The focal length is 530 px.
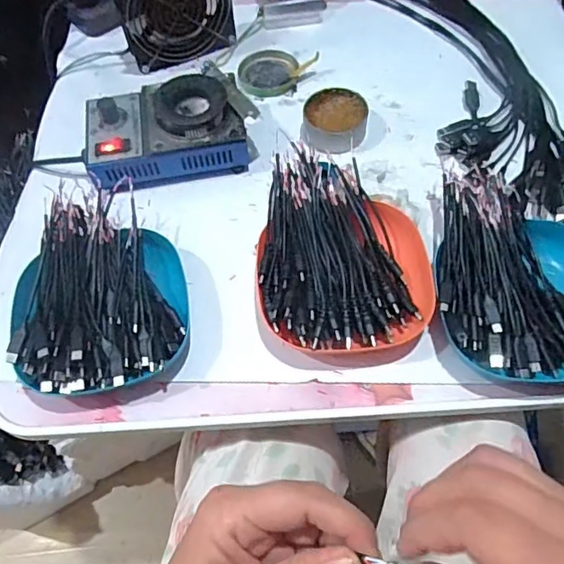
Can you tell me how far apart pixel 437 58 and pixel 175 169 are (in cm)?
32.2

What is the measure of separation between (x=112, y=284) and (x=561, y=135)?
44.0 cm

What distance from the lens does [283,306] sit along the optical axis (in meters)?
0.393

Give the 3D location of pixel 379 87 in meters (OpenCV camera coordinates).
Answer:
(0.105, -0.211, 0.571)

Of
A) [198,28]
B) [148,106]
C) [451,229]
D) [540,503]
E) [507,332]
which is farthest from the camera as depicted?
[198,28]

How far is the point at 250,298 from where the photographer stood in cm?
45.0

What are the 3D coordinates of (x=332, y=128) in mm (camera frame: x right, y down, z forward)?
(50, -152, 521)

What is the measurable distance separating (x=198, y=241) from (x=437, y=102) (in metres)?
0.290

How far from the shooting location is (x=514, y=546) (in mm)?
185

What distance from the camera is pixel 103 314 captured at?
411mm

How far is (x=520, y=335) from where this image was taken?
393mm

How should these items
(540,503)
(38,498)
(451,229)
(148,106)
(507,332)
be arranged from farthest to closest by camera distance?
(38,498)
(148,106)
(451,229)
(507,332)
(540,503)

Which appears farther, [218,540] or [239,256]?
[239,256]

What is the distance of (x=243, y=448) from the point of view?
0.423 meters

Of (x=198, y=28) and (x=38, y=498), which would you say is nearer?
(x=198, y=28)

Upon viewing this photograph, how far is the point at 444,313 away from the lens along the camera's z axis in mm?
399

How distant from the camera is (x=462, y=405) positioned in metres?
0.403

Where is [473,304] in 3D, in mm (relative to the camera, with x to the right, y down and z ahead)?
(144, 17, 397)

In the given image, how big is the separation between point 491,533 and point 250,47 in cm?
56.4

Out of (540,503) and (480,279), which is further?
(480,279)

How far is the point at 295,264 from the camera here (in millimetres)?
411

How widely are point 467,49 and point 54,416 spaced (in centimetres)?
55.7

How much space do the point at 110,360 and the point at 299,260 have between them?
16.1 cm
